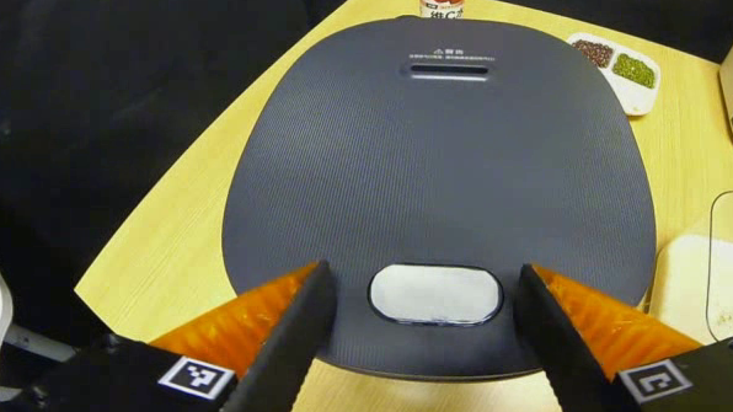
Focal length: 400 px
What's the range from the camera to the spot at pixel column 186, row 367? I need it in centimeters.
8.7 centimeters
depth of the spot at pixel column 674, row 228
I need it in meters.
0.318 meters
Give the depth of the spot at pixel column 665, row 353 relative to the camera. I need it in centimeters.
7.9 centimeters
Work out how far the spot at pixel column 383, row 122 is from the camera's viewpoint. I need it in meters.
0.199 meters
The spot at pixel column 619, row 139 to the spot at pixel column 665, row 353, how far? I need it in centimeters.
13.5 centimeters
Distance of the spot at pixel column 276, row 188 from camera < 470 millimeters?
yes
